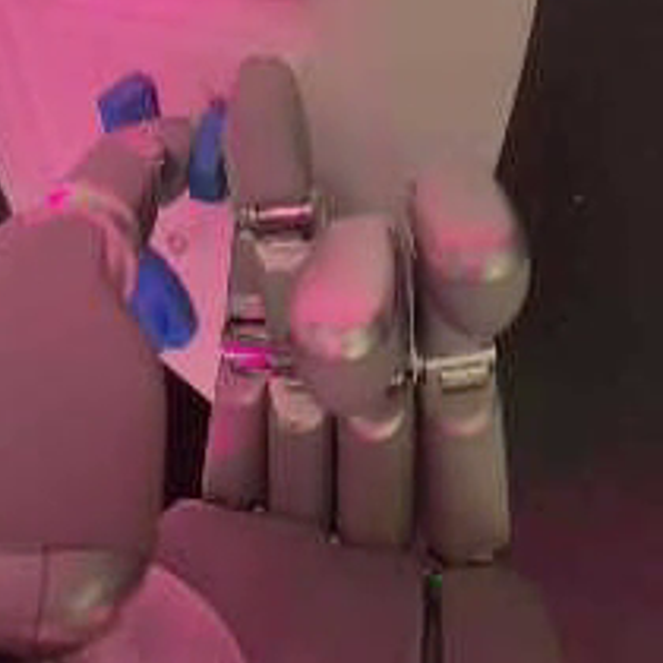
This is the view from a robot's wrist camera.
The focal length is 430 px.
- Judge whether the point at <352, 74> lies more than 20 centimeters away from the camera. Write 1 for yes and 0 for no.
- 0
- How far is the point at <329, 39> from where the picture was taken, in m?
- About 0.096 meters.
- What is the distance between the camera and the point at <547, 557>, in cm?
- That's 19.4 centimeters.
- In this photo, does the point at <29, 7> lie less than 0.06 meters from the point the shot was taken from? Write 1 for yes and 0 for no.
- 0
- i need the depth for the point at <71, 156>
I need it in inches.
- That's 7.3 inches.
